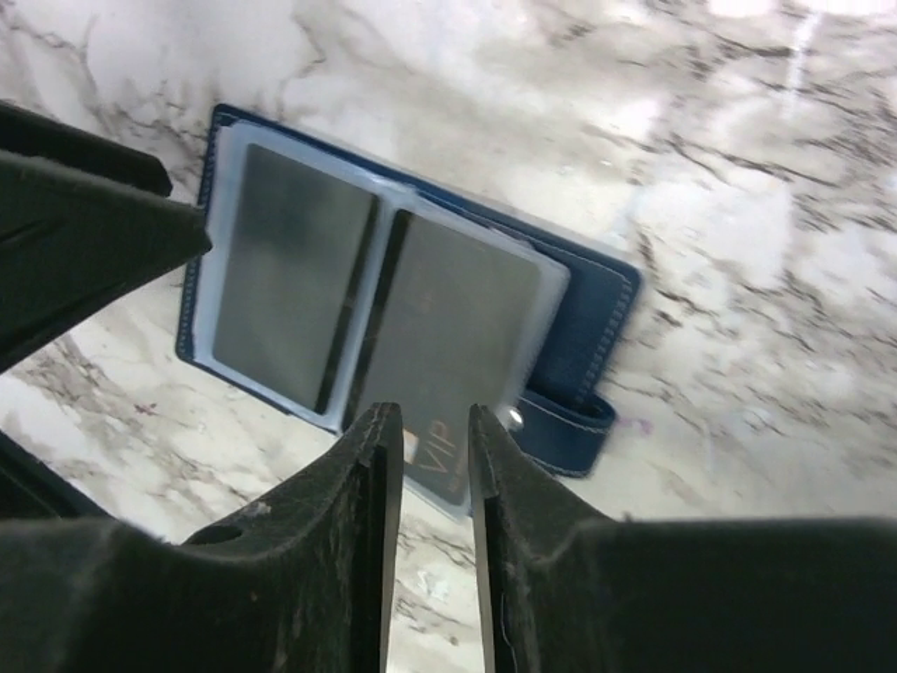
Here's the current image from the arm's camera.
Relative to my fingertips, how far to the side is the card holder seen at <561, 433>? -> right: 40mm
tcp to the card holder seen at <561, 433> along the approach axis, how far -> 21mm
